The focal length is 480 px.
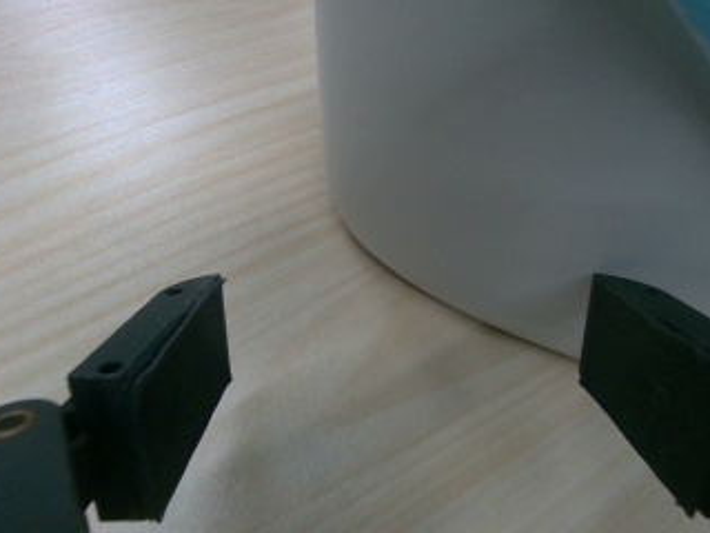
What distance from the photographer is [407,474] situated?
0.398 feet

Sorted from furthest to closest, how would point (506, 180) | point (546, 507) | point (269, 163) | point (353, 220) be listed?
point (269, 163)
point (353, 220)
point (546, 507)
point (506, 180)

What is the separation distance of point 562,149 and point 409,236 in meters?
0.046

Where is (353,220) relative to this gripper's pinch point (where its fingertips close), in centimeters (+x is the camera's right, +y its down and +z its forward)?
(-1.3, -2.1, 3.4)

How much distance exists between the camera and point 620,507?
12.0cm

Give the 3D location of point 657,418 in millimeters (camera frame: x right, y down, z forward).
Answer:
(47, 24, 73)

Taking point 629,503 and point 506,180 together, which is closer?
point 506,180

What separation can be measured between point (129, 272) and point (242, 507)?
7.6 cm

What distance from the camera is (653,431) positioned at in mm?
74

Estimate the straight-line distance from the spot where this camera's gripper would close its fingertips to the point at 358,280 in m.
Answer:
0.038

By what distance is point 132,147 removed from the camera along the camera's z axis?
17.1 centimetres

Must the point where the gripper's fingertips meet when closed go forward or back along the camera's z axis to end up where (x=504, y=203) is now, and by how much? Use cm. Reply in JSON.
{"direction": "back", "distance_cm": 2.2}

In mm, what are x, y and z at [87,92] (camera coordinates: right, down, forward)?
(-101, -66, 184)

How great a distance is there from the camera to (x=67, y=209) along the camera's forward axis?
0.156 m

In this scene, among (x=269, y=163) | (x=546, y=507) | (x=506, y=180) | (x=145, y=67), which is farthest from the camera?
(x=145, y=67)

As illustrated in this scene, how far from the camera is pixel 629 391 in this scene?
7.9 cm

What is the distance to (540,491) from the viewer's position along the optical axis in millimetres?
121

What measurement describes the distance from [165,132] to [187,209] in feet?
0.123

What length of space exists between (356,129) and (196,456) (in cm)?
8.8

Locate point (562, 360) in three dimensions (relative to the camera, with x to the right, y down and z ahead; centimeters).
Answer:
(6.1, 2.8, 13.9)

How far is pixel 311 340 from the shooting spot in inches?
5.44

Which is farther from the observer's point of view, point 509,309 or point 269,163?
point 269,163

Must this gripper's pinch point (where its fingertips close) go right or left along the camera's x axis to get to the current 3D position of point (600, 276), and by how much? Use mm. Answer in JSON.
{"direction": "right", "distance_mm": 34}

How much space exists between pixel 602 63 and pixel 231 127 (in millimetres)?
139

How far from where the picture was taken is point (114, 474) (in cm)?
6.7

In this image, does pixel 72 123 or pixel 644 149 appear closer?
pixel 644 149

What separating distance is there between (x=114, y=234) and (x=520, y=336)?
128mm
